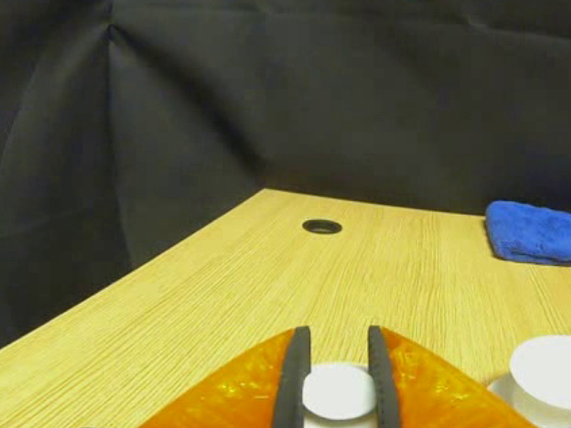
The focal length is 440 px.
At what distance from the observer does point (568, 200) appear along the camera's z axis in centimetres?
58.6

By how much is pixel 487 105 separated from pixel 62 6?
2.141 feet

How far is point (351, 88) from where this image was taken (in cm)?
62.8

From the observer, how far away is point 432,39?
0.56 meters

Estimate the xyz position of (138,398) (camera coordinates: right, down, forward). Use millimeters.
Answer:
(-97, 139, 248)

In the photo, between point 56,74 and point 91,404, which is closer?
point 91,404

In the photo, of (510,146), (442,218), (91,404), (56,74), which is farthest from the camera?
(442,218)

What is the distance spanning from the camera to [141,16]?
1.968ft

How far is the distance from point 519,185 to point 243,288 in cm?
46.4

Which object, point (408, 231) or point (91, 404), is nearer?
point (91, 404)

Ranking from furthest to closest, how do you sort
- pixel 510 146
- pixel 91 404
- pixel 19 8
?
1. pixel 510 146
2. pixel 19 8
3. pixel 91 404

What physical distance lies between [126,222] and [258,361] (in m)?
0.67

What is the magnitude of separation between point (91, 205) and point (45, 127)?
170 mm

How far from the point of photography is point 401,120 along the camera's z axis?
2.052ft

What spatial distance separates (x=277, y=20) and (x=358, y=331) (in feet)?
1.74

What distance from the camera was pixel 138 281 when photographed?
40.6 cm

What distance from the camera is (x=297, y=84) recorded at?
65.0cm

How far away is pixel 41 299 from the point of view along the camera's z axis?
566 mm

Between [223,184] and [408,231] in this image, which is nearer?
[408,231]

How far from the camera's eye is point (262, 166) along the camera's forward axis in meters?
0.73

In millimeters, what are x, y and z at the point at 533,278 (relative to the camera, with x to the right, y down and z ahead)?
(298, 100, 462)

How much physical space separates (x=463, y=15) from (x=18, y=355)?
689 mm

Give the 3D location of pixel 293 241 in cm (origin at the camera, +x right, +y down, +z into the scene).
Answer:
(1.0, 4.0, 56.4)
